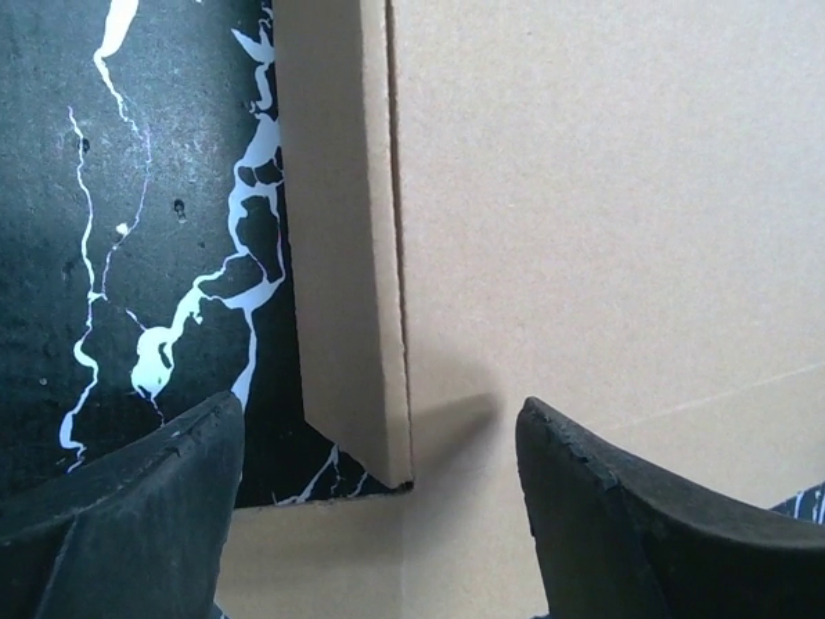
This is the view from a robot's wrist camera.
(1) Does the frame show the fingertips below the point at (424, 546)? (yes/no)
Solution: No
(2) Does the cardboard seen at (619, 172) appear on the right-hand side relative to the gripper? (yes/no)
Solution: Yes
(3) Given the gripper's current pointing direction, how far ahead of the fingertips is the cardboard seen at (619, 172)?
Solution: 5.7 centimeters
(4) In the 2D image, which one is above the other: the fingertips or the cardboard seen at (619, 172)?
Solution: The cardboard seen at (619, 172)
